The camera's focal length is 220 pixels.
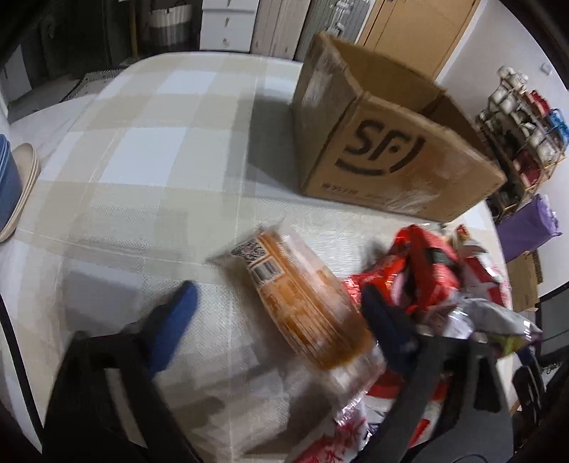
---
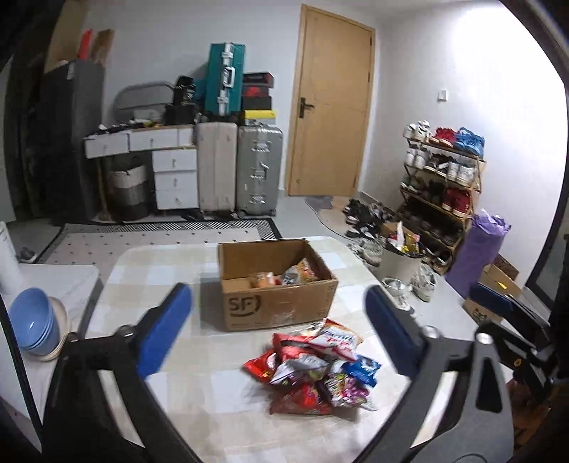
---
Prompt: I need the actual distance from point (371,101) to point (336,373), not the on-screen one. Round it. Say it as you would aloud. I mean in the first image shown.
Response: Sixteen centimetres

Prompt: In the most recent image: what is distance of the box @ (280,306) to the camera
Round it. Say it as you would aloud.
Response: Forty-one centimetres

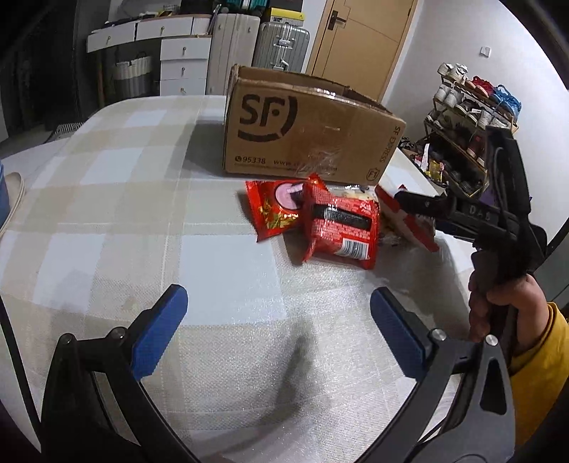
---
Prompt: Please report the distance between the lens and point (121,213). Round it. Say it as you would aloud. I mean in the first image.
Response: Fifteen centimetres

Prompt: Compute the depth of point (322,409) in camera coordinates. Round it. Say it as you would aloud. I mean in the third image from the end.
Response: Eleven centimetres

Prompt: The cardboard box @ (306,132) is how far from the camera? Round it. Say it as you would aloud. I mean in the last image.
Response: Twenty-three centimetres

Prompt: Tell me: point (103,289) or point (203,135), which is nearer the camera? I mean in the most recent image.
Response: Point (103,289)

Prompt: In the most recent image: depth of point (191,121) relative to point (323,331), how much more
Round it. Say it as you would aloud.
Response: Nineteen centimetres

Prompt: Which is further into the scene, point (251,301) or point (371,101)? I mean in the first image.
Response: Point (251,301)

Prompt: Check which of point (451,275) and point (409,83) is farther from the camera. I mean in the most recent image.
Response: Point (409,83)

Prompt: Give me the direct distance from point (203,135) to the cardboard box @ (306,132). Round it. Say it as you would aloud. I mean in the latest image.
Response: Twenty centimetres

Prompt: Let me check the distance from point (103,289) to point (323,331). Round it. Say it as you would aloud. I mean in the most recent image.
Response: Twenty centimetres

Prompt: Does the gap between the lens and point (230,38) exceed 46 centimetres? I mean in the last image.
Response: Yes

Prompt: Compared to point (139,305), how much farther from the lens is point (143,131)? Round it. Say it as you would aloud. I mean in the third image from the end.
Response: Seven centimetres

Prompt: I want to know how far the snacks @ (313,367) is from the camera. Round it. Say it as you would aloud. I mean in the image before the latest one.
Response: Twenty-nine centimetres

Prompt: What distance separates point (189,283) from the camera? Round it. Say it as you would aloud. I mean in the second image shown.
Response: Fifty-two centimetres

